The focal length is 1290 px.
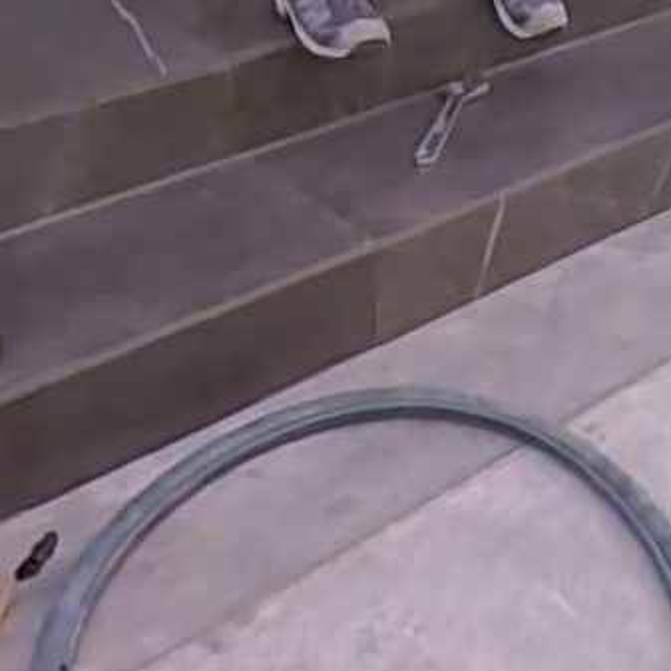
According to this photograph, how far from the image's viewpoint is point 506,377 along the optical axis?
1.60m

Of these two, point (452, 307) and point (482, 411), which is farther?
point (452, 307)

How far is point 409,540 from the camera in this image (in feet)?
4.48

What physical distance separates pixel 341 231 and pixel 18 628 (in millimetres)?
598

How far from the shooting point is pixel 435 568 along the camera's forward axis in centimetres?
133.8

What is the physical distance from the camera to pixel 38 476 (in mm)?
1467

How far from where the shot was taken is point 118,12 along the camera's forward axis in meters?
1.85

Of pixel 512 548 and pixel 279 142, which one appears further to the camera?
pixel 279 142

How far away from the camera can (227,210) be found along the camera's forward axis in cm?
166.2

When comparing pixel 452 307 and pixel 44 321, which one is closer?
pixel 44 321

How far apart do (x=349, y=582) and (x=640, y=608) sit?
11.56 inches

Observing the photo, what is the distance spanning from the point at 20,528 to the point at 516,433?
548 mm

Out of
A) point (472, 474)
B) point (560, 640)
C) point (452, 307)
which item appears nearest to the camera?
point (560, 640)

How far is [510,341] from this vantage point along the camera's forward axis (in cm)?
163.2

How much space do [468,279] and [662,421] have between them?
0.33 m

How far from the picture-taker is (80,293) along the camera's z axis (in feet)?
4.97

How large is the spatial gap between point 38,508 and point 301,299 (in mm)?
374

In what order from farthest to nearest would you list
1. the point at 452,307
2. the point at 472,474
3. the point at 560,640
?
the point at 452,307 > the point at 472,474 > the point at 560,640

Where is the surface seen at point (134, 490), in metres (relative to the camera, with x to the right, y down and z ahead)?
(-0.218, 0.169, 1.450)

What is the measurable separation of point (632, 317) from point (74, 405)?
2.293ft

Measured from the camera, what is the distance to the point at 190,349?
1483mm

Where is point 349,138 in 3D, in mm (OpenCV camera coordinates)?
(20, -277, 1809)

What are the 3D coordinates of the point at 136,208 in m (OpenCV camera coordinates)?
(-0.247, -0.160, 1.642)
